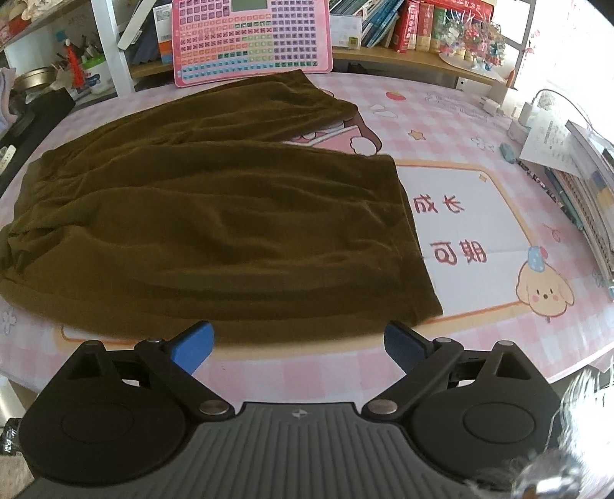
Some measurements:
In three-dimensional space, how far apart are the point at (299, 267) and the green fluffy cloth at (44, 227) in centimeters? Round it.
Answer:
I can't find the green fluffy cloth in this picture.
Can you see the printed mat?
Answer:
Yep
